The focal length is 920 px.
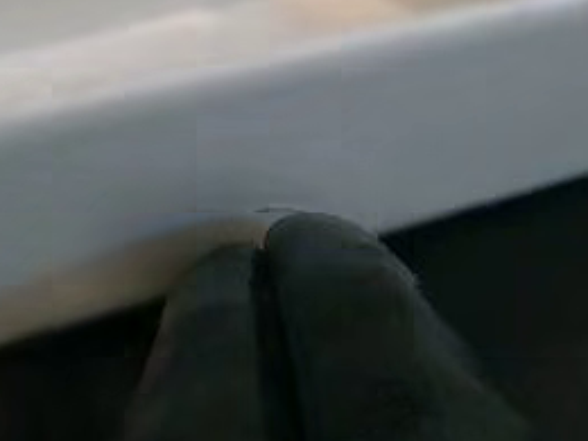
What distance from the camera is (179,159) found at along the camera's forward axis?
8.3 cm

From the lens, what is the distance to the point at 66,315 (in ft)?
0.302

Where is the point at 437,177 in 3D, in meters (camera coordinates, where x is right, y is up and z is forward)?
(0.015, 0.005, 0.100)

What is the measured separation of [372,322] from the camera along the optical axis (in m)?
0.070

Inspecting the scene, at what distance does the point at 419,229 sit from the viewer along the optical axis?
119 millimetres

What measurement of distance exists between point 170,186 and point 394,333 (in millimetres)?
27

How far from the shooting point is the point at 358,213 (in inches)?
3.87

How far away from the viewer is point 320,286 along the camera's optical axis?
0.243ft

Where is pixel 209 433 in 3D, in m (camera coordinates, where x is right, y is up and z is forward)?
(-0.006, -0.014, 0.062)

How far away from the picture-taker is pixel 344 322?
0.070 metres

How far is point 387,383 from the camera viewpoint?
0.211ft

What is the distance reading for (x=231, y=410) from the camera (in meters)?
0.064

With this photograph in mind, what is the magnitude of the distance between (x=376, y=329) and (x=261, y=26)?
0.082 metres

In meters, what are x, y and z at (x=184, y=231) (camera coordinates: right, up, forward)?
(-0.011, -0.001, 0.090)
